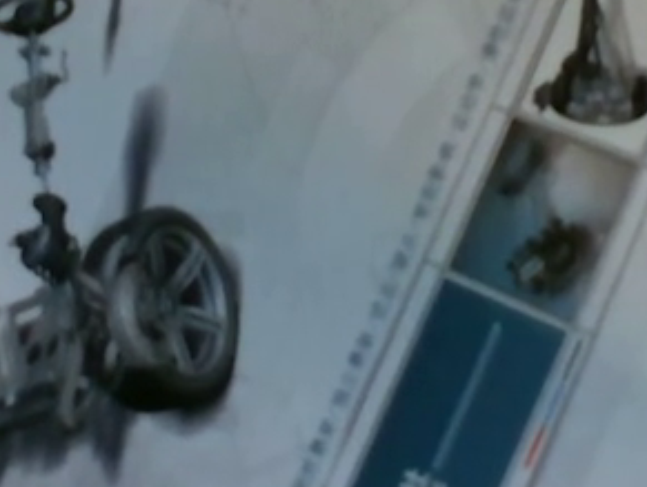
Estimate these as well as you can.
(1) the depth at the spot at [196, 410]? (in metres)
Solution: The spot at [196, 410] appears at a camera distance of 0.213 metres.
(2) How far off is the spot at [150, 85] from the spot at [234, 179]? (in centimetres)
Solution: Taking depth into account, the spot at [234, 179] and the spot at [150, 85] are 2.3 centimetres apart.
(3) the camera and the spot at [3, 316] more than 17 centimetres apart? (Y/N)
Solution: Y
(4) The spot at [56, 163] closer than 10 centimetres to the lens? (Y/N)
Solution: N
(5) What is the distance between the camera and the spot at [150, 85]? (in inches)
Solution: From the lens, the spot at [150, 85] is about 8.8 inches away.
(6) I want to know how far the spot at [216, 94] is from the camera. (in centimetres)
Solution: From where the picture was taken, the spot at [216, 94] is about 22.0 centimetres away.
